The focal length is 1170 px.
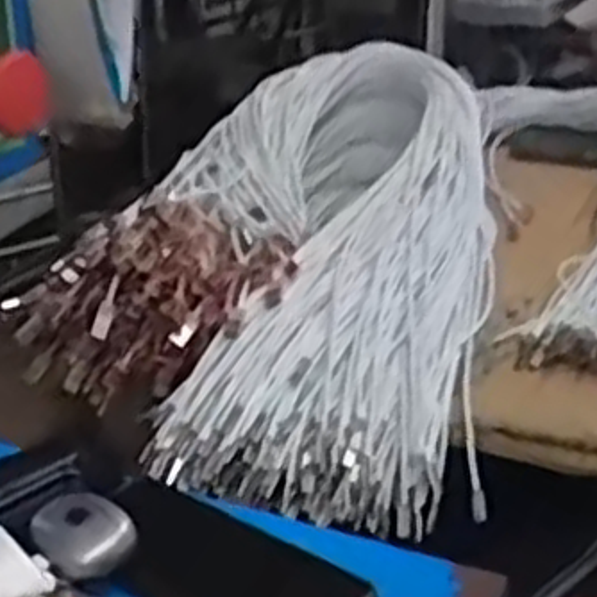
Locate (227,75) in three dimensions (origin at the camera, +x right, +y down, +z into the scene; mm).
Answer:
(-77, -236, 1289)

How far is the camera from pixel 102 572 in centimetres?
55.8

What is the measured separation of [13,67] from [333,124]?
0.576 m

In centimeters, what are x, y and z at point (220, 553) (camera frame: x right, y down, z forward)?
(-4.0, 13.3, 59.9)

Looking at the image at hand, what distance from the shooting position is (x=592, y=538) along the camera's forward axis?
0.752m

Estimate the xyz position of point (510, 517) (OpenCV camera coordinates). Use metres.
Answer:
(0.139, 0.145, 0.769)

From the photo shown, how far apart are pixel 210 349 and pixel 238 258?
0.071 m

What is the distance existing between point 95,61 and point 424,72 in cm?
50.1

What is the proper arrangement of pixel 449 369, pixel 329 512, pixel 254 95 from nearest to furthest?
pixel 329 512, pixel 449 369, pixel 254 95

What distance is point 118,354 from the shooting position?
834mm

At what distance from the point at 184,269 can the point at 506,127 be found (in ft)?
1.807

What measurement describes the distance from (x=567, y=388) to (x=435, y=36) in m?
0.667

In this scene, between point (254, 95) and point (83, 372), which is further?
point (254, 95)

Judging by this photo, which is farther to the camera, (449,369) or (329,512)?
(449,369)

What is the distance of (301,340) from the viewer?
79.0 centimetres

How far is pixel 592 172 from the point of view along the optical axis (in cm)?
123.4

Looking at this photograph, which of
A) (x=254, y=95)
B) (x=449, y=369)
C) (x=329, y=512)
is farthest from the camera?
(x=254, y=95)

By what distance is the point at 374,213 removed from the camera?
882mm

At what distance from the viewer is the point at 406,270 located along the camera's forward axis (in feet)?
2.790

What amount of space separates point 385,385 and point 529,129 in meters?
0.545

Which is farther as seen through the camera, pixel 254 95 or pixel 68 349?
pixel 254 95

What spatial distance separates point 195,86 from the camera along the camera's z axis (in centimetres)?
156.3

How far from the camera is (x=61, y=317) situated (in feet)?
2.842
